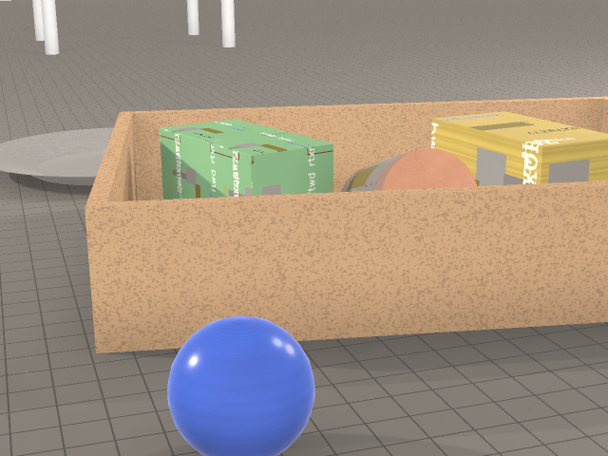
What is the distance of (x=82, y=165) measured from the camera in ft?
2.928

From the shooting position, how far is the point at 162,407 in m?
0.419

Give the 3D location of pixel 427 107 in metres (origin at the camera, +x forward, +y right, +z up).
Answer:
(0.763, 0.099, 0.096)

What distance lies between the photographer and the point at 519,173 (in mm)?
605

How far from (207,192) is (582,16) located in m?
2.599

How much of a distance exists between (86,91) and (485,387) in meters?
1.105

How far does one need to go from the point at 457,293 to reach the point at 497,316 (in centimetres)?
2.6

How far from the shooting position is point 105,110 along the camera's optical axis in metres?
1.243

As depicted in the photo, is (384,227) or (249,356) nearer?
(249,356)

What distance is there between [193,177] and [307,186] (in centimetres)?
8.6

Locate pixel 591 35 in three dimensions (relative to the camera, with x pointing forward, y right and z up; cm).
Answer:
(228.5, 68.7, 46.0)

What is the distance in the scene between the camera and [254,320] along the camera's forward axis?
14.31 inches

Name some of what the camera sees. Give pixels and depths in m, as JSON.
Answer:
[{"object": "ball", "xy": [240, 389], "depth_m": 0.342}]

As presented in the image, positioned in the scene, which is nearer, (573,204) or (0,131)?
(573,204)

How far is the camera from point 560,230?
491 mm

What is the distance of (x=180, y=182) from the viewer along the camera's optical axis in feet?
2.189

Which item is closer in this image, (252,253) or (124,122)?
(252,253)

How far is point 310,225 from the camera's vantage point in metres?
0.473
